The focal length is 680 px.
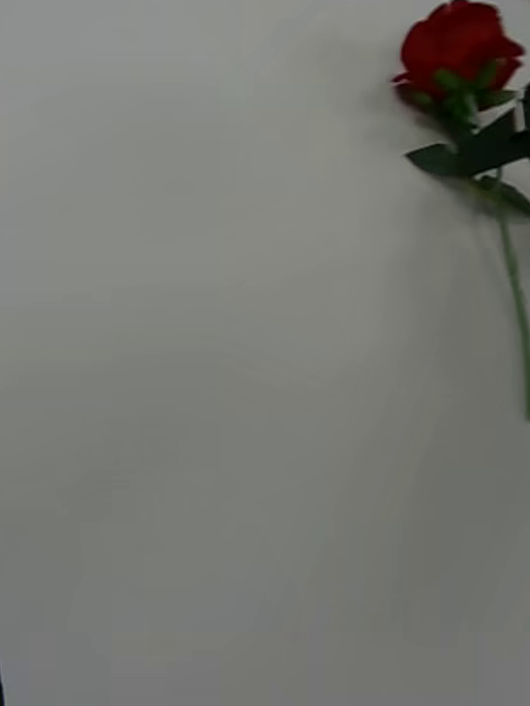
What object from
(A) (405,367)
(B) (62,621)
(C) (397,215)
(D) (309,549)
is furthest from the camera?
(C) (397,215)

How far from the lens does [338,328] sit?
0.399 meters

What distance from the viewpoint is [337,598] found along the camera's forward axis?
0.331 m

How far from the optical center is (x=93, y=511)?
317mm

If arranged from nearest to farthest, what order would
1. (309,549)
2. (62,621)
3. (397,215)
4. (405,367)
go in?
(62,621)
(309,549)
(405,367)
(397,215)

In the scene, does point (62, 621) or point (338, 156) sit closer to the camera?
point (62, 621)

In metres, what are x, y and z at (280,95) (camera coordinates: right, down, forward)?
(0.011, -0.187, 0.474)

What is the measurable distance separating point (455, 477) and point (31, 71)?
1.175 ft

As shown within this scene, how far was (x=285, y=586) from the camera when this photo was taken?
32.7cm

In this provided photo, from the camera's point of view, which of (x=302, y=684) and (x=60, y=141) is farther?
(x=60, y=141)

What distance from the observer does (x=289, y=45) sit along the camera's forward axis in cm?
50.0

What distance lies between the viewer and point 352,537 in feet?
1.138

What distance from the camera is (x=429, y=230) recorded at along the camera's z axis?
17.99 inches

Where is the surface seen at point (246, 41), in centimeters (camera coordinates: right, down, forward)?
(-1.4, -23.3, 48.8)

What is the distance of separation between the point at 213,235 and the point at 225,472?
14.4 centimetres

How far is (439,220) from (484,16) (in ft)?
0.508

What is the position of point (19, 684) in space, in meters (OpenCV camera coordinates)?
(-0.097, 0.132, 0.282)

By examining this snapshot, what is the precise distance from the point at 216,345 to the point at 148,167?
0.414ft

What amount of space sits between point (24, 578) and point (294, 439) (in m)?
0.142

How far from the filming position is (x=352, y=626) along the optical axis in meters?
0.328

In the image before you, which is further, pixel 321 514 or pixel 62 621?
pixel 321 514

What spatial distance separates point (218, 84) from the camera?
1.510 ft

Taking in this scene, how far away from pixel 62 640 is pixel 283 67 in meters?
0.398
